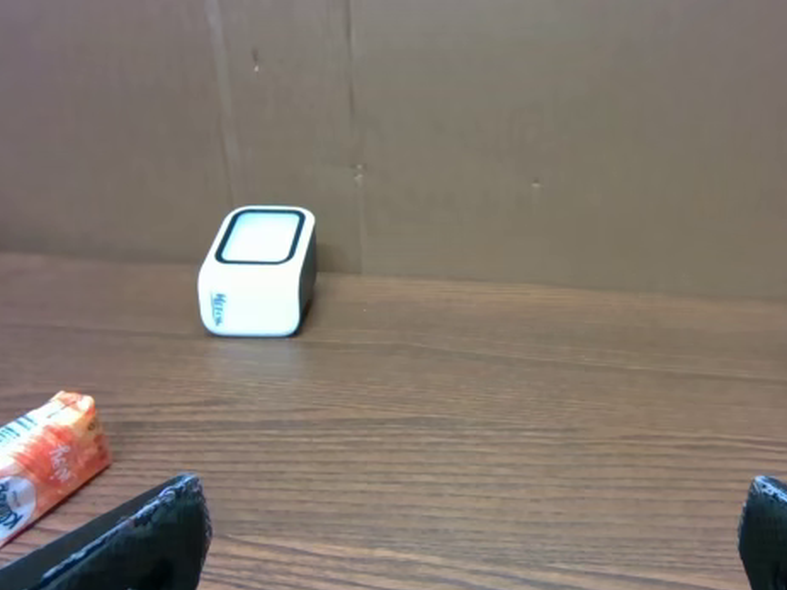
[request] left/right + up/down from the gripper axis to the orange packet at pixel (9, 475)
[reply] left 24.5 cm, down 13.1 cm
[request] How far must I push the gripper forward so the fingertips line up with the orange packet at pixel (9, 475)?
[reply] 15.2 cm
